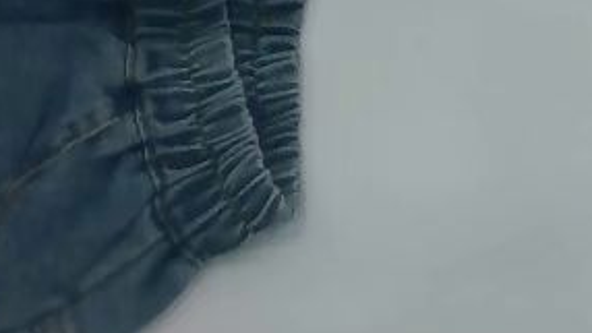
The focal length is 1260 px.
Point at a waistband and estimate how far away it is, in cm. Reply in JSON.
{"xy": [212, 15], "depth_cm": 51.1}
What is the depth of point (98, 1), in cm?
51.1
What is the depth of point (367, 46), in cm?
52.4
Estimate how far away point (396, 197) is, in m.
0.484
